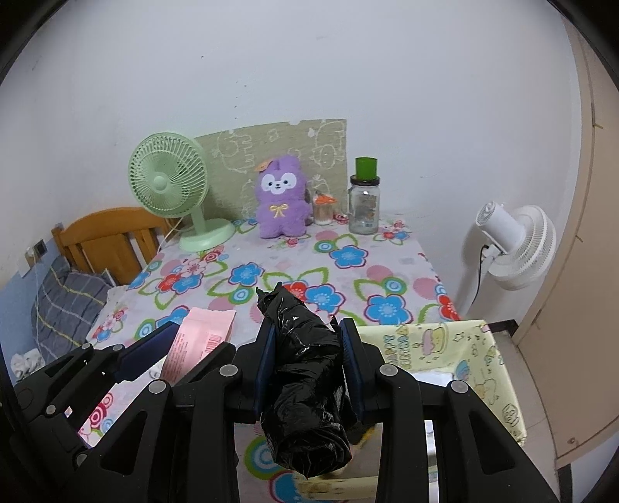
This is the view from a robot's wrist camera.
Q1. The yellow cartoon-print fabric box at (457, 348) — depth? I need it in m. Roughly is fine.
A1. 0.22 metres.

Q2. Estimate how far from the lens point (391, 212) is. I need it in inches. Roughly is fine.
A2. 27 inches.

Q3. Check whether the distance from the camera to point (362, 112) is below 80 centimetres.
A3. Yes.

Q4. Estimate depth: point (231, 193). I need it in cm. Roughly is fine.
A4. 68 centimetres.

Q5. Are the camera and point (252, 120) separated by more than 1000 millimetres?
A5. No.

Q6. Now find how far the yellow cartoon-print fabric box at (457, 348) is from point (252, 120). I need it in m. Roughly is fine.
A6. 0.68 metres.

